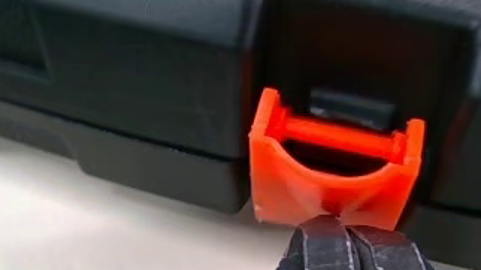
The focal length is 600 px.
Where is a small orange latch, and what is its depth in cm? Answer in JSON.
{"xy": [292, 193], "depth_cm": 9.1}
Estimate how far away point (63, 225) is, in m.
0.13
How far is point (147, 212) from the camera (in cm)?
13.2
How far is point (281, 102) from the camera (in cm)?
9.4
